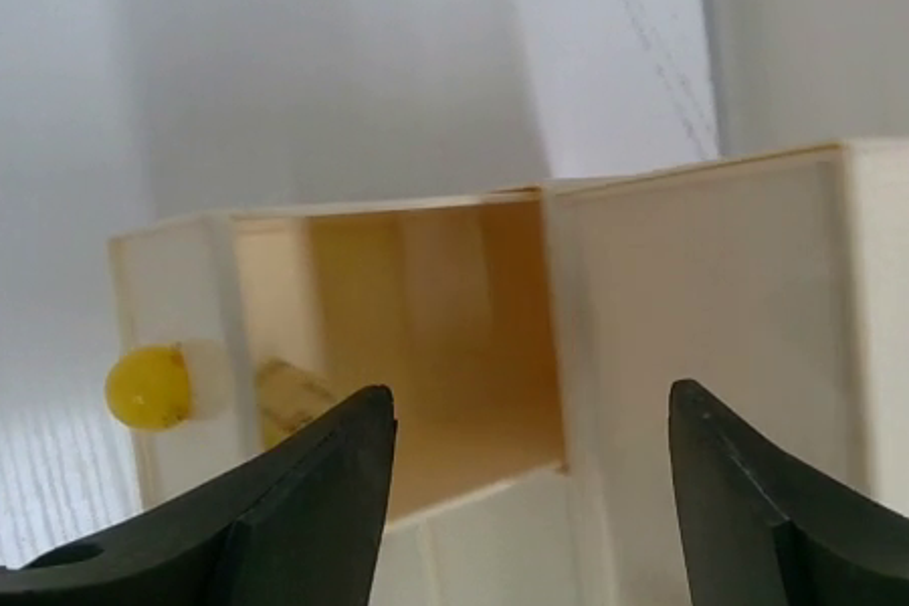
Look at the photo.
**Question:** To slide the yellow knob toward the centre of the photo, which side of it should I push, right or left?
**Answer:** left

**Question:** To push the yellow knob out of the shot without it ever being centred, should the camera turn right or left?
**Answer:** right

